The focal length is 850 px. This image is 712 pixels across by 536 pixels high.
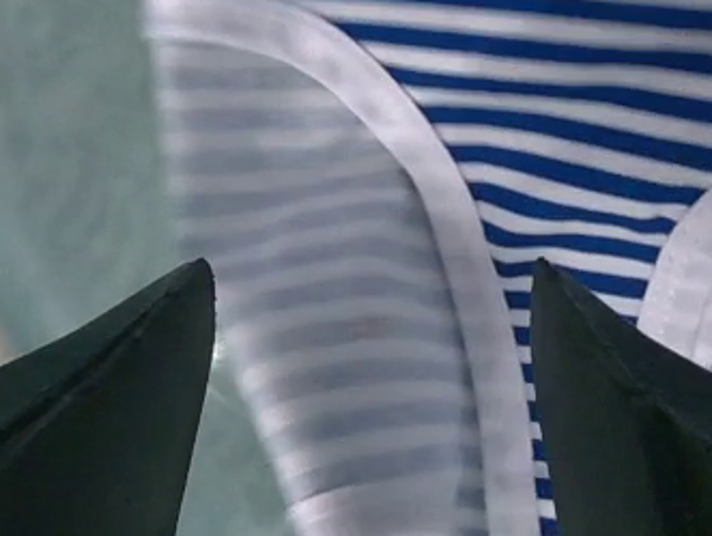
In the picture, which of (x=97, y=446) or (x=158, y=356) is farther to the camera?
(x=158, y=356)

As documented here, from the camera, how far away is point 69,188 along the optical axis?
0.254 m

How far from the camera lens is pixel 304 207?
0.639ft

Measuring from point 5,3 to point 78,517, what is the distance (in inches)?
7.74

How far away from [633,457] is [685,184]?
0.107 metres

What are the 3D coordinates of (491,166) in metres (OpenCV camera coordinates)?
(0.031, -0.023, 0.189)

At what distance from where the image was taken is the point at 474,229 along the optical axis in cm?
19.4

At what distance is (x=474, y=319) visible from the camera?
0.201m

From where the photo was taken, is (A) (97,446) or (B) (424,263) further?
(B) (424,263)

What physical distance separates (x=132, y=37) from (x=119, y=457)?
0.518ft

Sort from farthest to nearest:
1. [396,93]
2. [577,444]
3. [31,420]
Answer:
[396,93]
[577,444]
[31,420]

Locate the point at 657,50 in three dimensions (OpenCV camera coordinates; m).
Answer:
(0.061, -0.044, 0.166)

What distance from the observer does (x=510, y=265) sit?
19.5 cm

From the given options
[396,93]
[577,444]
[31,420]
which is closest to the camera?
[31,420]

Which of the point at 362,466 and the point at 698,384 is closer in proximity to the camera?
the point at 698,384

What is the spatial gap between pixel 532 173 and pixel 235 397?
117mm

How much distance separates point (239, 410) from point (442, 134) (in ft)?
0.362

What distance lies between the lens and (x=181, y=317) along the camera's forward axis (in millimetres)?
130

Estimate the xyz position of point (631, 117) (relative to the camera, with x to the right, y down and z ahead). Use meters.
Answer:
(0.058, -0.032, 0.173)

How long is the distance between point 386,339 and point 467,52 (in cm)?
6.8

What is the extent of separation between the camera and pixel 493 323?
199 mm

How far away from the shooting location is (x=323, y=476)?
196mm

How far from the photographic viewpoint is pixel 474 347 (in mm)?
203
